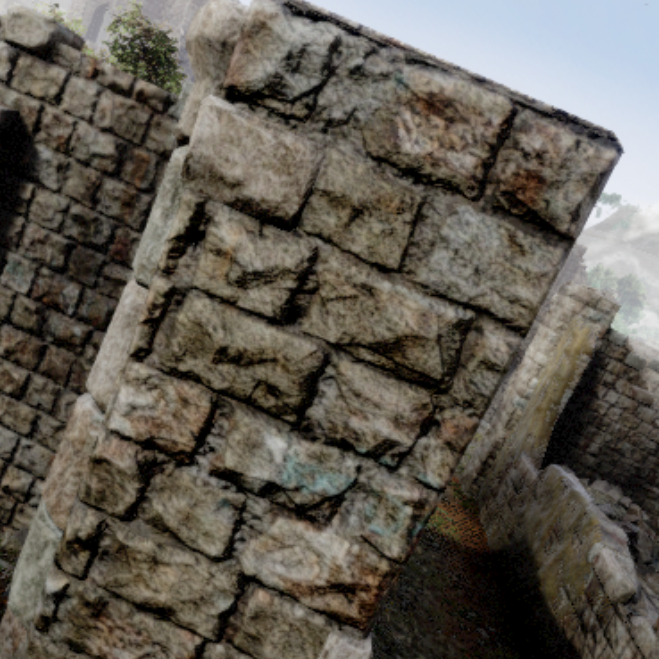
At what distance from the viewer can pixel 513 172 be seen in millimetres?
1938

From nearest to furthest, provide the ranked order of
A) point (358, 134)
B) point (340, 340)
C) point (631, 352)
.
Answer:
point (358, 134) → point (340, 340) → point (631, 352)

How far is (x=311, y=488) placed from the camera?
85.3 inches

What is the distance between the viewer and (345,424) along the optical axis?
212 centimetres

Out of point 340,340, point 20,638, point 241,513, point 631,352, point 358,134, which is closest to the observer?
point 358,134

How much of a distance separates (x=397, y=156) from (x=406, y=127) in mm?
93

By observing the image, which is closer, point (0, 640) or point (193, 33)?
point (193, 33)

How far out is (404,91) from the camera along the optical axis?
1.90 m

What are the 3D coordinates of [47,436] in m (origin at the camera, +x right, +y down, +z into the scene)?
(-3.94, 1.49, 7.63)

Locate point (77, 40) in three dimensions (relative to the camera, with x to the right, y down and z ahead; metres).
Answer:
(-3.21, -3.68, 7.07)

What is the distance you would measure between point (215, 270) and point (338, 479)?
2.96 feet

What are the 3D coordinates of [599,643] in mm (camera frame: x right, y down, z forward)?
(4336, 5099, 9610)

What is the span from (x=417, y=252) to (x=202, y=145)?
82cm

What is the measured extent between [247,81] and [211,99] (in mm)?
133

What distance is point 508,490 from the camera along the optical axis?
53.0 ft

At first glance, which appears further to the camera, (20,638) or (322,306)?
(20,638)

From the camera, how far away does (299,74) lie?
6.22 ft

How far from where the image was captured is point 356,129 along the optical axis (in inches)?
75.7

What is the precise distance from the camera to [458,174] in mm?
1943

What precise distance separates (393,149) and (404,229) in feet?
0.87

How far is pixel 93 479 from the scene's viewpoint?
2.19 meters

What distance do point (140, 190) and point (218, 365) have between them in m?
5.56
